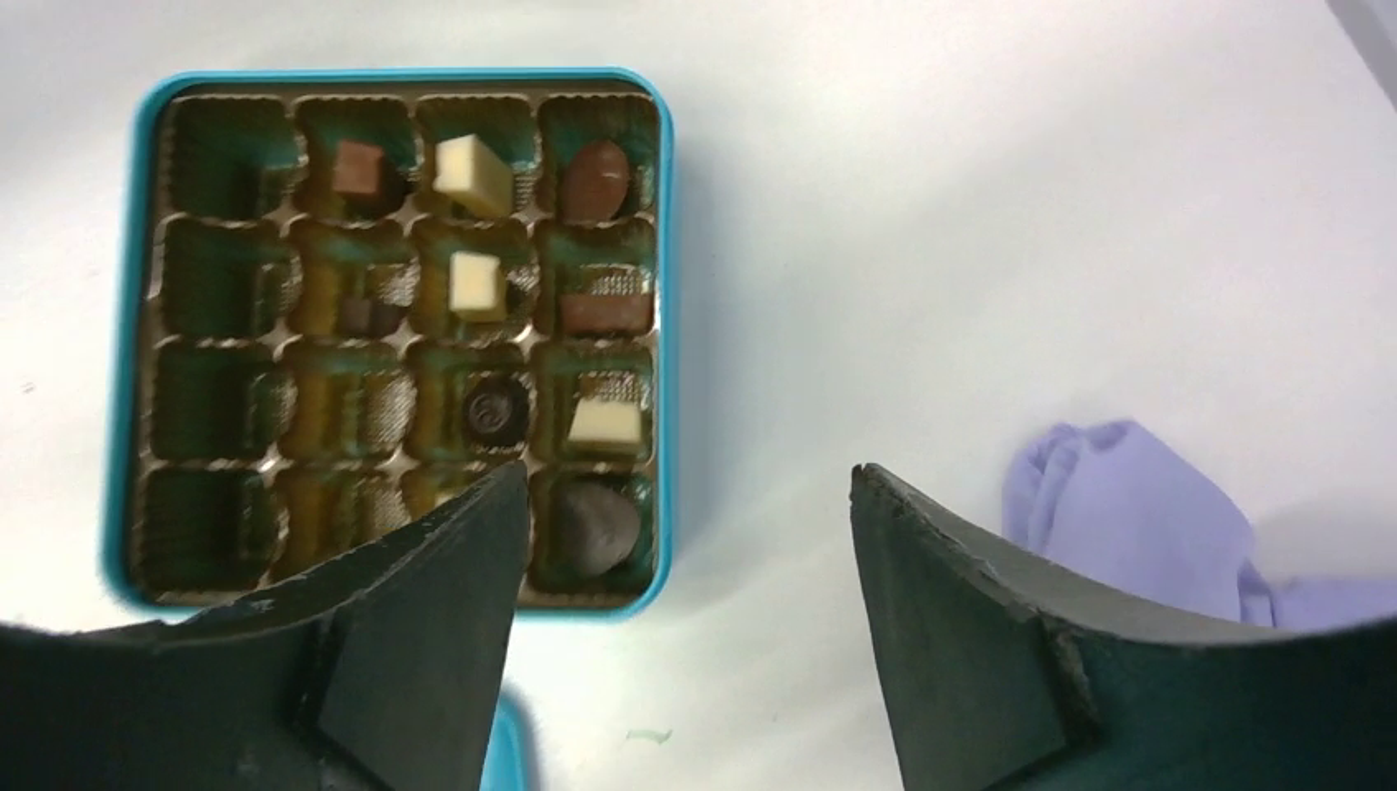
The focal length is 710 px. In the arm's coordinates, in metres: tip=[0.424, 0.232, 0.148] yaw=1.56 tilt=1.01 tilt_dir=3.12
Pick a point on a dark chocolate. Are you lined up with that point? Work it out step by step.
Dark chocolate: at (593, 511)
Going straight down, the gripper lands at: (684, 480)
Offset right in the picture ≈ -0.034 m
Offset up in the picture ≈ -0.011 m
Picture right, in the arm's axes = (cos(yaw), sin(yaw)) = (cos(1.56), sin(1.56)) = (0.011, 1.000)
Picture up, in the arm's axes = (-sin(yaw), cos(yaw)) = (-1.000, 0.011)
Move = offset right * picture right + offset up * picture up = -0.034 * (0.011, 1.000) + (-0.011) * (-1.000, 0.011) = (0.011, -0.034) m
Goal = tip + move = (0.424, 0.232) + (0.011, -0.034) = (0.435, 0.198) m
Length of the move = sqrt(0.011^2 + (-0.034)^2) = 0.036 m
Lined up (within 0.02 m)? 0.036 >= 0.02, so no
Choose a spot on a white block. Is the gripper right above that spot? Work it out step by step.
White block: at (473, 180)
Going straight down, the gripper lands at: (684, 480)
Offset right in the picture ≈ -0.077 m
Offset up in the picture ≈ 0.108 m
Picture right, in the arm's axes = (cos(yaw), sin(yaw)) = (cos(1.56), sin(1.56)) = (0.011, 1.000)
Picture up, in the arm's axes = (-sin(yaw), cos(yaw)) = (-1.000, 0.011)
Move = offset right * picture right + offset up * picture up = -0.077 * (0.011, 1.000) + 0.108 * (-1.000, 0.011) = (-0.109, -0.076) m
Goal = tip + move = (0.424, 0.232) + (-0.109, -0.076) = (0.315, 0.156) m
Length of the move = sqrt((-0.109)^2 + (-0.076)^2) = 0.133 m
Lined up (within 0.02 m)? 0.133 >= 0.02, so no
